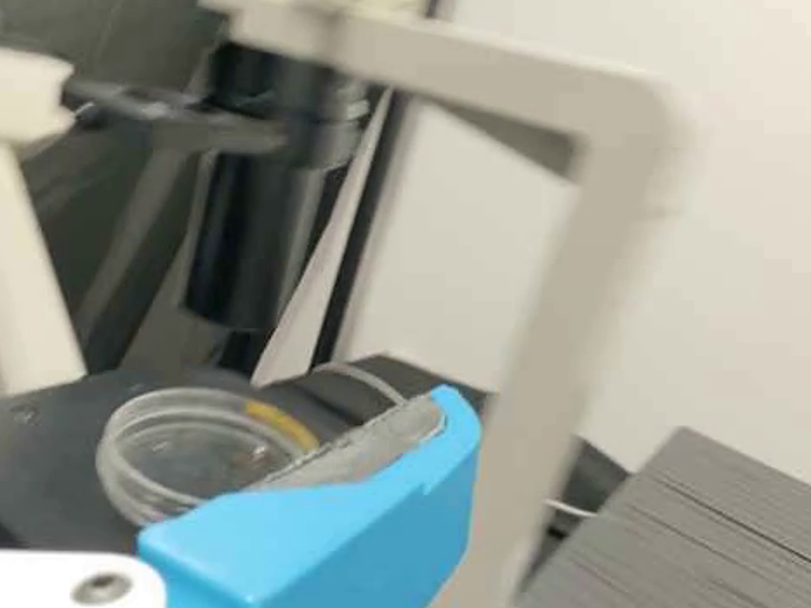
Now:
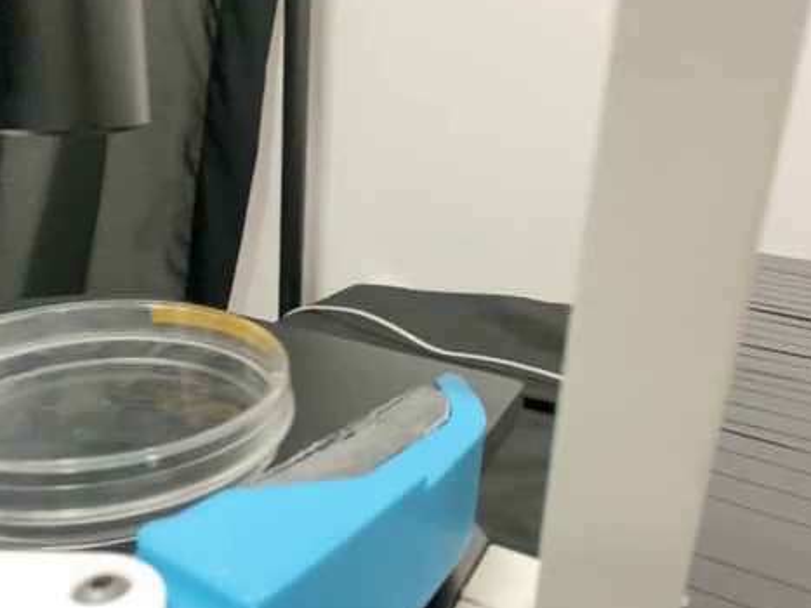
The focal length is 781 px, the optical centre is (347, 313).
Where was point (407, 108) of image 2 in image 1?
[462, 238]
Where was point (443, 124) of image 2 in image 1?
[489, 260]
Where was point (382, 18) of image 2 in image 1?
[461, 160]
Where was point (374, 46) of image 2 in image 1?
[448, 180]
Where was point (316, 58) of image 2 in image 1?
[397, 175]
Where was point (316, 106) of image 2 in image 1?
[387, 214]
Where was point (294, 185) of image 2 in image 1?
[350, 272]
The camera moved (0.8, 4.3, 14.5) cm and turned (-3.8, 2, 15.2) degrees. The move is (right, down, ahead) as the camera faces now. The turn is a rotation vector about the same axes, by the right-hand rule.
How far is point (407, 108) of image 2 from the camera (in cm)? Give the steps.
In image 1: (462, 238)
Lens distortion: small
Without the rotation = (462, 238) rotated by (3.8, -2, -15.2) degrees = (405, 162)
Disparity in y = 162 − 108 = 54 px
Pixels from centre = 162 − 313 = -151 px
Depth = (focal length × move down − pixels from centre × move ahead) ÷ disparity = (781 × 4.3 − (-151) × 14.5) ÷ 54 = (3358.3 − (-2189.5)) ÷ 54 = 5547.8 ÷ 54 = 102.7 cm
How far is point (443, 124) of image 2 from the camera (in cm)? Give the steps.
In image 1: (489, 260)
Lens distortion: small
Without the rotation = (489, 260) rotated by (3.8, -2, -15.2) degrees = (437, 177)
Disparity in y = 177 − 124 = 53 px
Pixels from centre = 177 − 313 = -136 px
Depth = (focal length × move down − pixels from centre × move ahead) ÷ disparity = (781 × 4.3 − (-136) × 14.5) ÷ 53 = (3358.3 − (-1972)) ÷ 53 = 5330.3 ÷ 53 = 100.6 cm
